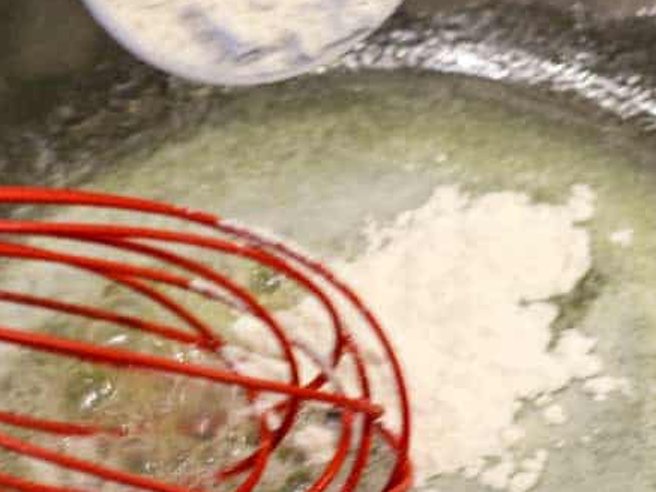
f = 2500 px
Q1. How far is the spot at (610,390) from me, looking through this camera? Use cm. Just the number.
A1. 43.6

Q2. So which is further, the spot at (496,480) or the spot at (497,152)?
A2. spot at (497,152)

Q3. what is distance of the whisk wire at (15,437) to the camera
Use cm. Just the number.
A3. 43.0

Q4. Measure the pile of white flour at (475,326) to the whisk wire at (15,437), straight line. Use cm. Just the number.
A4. 8.2

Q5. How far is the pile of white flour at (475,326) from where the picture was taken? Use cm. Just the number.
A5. 44.1

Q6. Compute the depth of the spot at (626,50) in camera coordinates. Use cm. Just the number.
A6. 49.8

